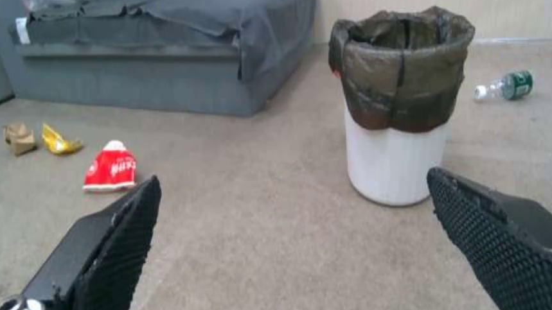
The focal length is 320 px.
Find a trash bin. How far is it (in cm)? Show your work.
Position in the image: (394, 160)
Edge pixels: (343, 89), (450, 115)
Size in the image = √((450 - 343)² + (115 - 89)²) = 110 px
Real size ≈ 20.1 cm
Distance from the camera = focal length · real size / size in the image = 320 · 20.1 / 110 = 58.5 cm
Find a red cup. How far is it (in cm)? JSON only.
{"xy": [112, 167], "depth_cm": 81.4}
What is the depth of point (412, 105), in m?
0.558
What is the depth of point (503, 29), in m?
1.354
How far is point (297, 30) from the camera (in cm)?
125.2
